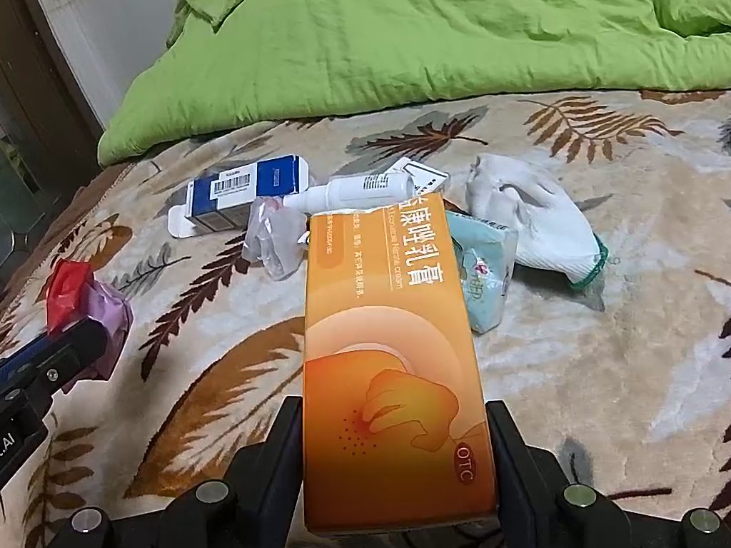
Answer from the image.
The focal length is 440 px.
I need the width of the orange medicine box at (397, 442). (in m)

0.045

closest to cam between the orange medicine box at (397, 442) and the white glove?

orange medicine box

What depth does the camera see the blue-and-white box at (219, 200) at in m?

0.341

